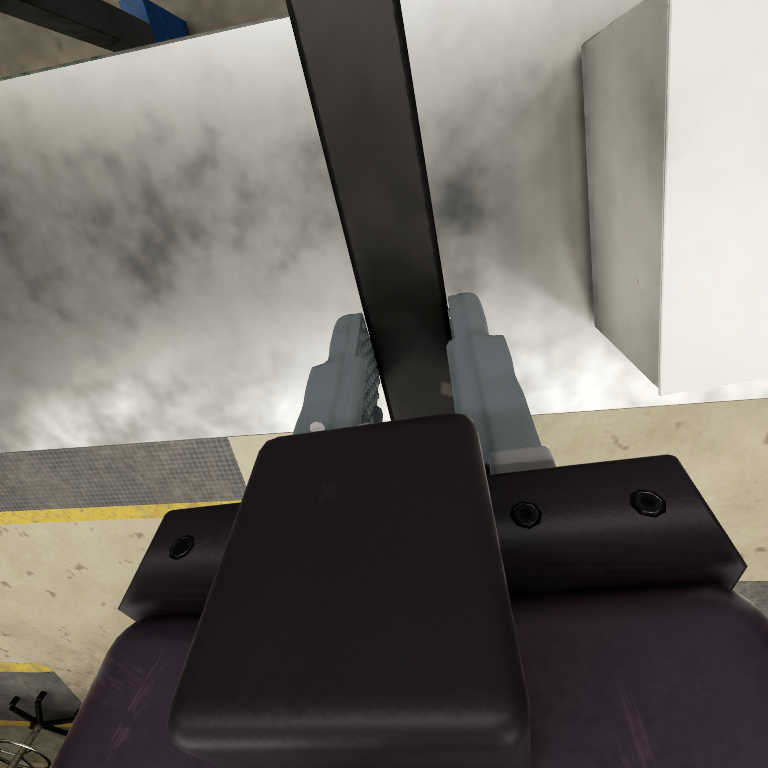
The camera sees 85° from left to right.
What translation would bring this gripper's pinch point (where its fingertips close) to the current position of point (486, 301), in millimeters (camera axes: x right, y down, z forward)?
(58, -37, 120)

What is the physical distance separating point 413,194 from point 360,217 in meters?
0.018

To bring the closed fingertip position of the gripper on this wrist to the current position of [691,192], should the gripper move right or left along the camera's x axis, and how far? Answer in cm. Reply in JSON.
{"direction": "right", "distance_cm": 10.8}

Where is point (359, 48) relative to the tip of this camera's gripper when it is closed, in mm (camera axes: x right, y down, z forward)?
(-17, -74, -43)

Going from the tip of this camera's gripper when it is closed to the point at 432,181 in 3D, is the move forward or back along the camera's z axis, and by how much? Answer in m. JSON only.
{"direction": "forward", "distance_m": 0.089}

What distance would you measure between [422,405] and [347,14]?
4.82 inches

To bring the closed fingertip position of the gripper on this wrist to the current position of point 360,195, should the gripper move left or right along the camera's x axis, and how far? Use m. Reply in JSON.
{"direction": "left", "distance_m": 0.018}

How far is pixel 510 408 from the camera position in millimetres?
97

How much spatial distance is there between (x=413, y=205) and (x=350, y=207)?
20 millimetres

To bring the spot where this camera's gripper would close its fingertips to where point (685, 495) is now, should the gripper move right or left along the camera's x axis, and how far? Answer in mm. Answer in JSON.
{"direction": "right", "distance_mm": 35}

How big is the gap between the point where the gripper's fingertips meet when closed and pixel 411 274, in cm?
2.5

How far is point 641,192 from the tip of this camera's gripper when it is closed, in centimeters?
12.2

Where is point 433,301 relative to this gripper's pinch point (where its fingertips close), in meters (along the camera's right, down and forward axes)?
(0.007, -0.011, -0.012)

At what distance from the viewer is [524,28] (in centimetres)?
21.0

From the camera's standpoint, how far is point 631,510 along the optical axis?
0.062 meters

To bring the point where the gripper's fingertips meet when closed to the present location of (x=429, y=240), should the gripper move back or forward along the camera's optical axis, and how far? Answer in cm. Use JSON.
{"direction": "back", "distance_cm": 2.1}

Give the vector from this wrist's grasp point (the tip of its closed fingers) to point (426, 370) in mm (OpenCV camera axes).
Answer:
(6, 13, 1)

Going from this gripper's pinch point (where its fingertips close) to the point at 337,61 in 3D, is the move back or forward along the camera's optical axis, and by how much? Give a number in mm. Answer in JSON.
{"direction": "back", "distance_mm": 41}

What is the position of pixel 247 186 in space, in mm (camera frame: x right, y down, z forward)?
(-84, -122, 257)

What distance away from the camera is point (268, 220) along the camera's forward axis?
265 millimetres
